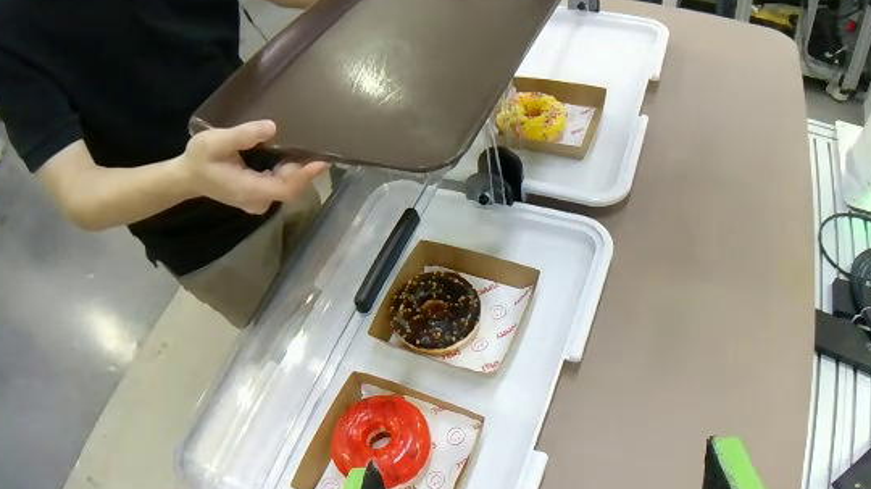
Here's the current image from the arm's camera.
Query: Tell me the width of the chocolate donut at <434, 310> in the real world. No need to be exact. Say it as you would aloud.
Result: nine centimetres
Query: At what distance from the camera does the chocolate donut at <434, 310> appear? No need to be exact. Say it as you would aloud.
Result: fifty-nine centimetres
